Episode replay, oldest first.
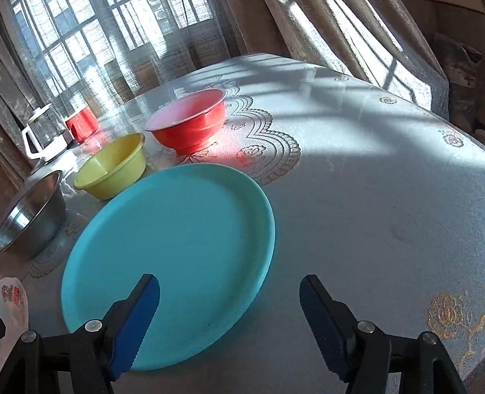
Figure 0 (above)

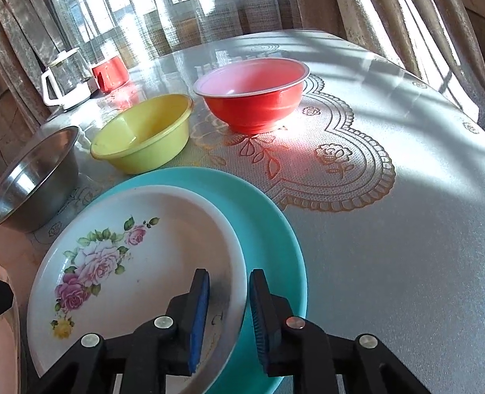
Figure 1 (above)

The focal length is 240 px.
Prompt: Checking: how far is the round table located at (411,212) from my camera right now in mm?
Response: 143 millimeters

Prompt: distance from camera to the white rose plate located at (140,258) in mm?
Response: 148 millimeters

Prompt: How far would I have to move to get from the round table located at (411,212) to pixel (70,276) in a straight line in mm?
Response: 254 millimeters

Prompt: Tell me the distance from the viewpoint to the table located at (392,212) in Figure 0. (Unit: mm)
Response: 158 millimeters

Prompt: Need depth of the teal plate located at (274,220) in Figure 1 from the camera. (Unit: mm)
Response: 145 millimeters

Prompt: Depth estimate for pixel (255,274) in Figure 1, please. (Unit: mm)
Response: 108 millimeters

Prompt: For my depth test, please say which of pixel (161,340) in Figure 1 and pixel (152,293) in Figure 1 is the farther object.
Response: pixel (152,293) in Figure 1

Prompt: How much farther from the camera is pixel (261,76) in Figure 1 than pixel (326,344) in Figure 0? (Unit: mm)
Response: 182 millimeters

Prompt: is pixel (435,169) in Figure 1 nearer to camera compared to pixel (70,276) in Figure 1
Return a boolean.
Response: false

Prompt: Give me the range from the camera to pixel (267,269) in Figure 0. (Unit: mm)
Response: 143 millimeters

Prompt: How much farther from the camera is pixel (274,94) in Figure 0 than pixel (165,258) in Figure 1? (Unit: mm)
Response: 244 millimeters

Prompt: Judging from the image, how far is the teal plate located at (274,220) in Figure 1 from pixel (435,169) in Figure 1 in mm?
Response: 158 millimeters

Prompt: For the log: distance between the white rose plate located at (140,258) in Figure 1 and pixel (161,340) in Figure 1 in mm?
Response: 92 millimeters

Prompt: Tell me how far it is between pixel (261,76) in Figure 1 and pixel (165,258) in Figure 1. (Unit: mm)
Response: 221 millimeters

